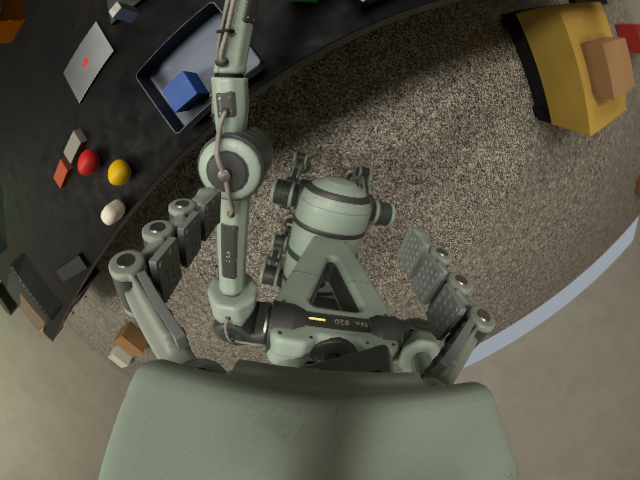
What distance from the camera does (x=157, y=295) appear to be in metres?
0.064

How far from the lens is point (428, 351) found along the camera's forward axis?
45.5 cm

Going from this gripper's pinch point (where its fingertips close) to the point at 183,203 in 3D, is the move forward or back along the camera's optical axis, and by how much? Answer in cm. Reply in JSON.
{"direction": "back", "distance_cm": 3.9}

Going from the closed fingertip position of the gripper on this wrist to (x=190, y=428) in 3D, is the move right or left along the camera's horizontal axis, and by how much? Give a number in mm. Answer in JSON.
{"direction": "left", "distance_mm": 17}

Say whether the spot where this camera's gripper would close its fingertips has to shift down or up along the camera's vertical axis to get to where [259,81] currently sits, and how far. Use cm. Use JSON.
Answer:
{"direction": "up", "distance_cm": 29.9}

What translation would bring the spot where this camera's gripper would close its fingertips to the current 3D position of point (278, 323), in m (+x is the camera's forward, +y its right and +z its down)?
(0.317, -0.079, 0.174)

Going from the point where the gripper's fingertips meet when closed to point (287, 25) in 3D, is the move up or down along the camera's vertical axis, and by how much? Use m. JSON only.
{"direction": "up", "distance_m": 0.400}

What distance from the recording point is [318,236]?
798 millimetres

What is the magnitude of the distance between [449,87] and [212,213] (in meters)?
1.460

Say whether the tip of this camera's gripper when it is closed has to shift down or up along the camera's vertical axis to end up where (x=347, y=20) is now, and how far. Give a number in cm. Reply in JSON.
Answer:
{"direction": "up", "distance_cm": 41.0}

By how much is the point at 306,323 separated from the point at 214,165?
35.5cm

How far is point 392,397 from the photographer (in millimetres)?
41

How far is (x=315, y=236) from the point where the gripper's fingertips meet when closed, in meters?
0.644

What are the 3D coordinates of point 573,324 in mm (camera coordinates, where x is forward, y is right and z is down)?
(1875, 3273, 1091)

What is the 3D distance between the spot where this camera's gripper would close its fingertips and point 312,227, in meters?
0.653

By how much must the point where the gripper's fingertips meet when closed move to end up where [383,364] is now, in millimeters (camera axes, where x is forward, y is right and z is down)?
(177, 96, 193)

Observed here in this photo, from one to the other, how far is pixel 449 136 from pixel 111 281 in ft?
9.700

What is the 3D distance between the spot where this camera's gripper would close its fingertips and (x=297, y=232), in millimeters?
698

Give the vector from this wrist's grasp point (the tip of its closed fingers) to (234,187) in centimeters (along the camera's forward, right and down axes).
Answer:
(12.5, -9.7, -5.1)

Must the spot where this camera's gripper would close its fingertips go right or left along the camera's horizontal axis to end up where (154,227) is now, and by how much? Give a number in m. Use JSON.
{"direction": "left", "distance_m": 0.067}
